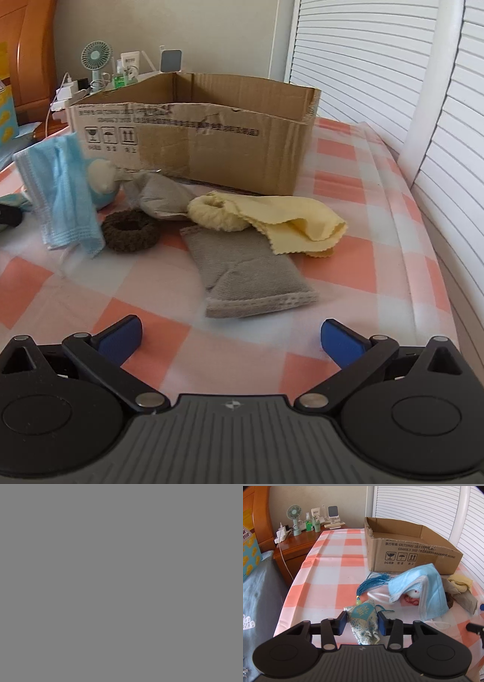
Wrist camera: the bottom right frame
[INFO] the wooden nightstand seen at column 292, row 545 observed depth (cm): 47.8
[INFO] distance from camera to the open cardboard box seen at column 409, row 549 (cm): 19.3
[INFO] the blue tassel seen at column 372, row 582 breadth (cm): 2.6
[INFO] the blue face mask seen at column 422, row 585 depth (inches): 4.6
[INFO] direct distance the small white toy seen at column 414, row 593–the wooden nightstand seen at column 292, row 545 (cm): 58.9
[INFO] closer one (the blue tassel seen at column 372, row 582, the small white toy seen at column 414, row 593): small white toy
